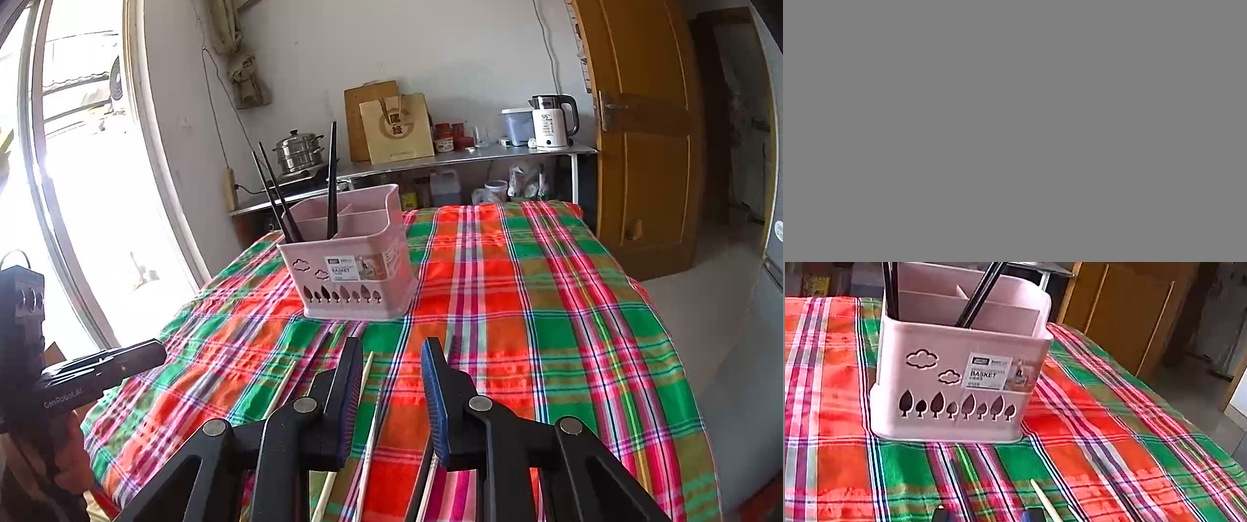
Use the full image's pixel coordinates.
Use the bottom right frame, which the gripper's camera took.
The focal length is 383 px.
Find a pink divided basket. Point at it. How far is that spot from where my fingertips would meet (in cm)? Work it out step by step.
Where the fingertips would meet: pixel (991, 520), depth ≈ 13.1 cm
Pink divided basket: pixel (963, 372), depth ≈ 31.8 cm
Ahead = object depth - fingertip depth = 31.8 - 13.1 = 18.7 cm
Right of the fingertips ≈ -2.4 cm
Down from the fingertips ≈ -7.6 cm
Straight-line distance = sqrt(ahead^2 + right^2 + down^2) = sqrt(18.7^2 + (-2.4)^2 + (-7.6)^2) = 20.3 cm
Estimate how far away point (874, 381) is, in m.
0.400
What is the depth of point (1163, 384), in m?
2.808
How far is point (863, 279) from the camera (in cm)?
140.8
